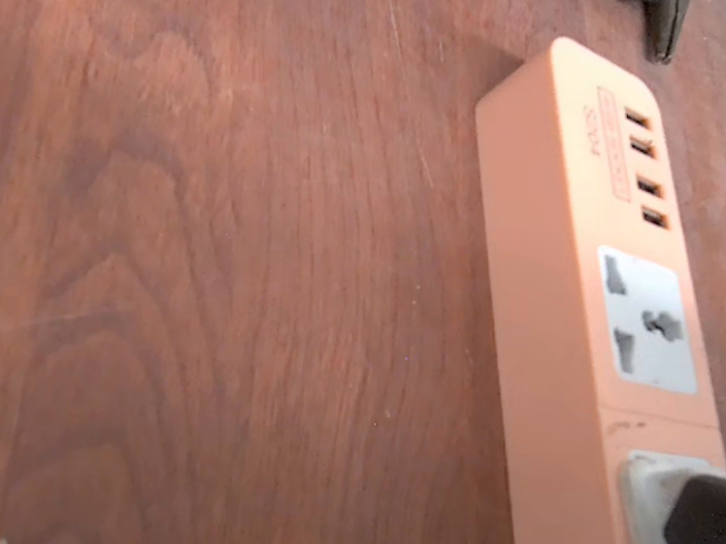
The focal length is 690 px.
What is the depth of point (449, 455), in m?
0.16
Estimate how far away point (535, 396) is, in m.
0.17
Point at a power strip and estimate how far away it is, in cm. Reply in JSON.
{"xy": [602, 363], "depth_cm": 16.0}
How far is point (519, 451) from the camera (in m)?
0.17
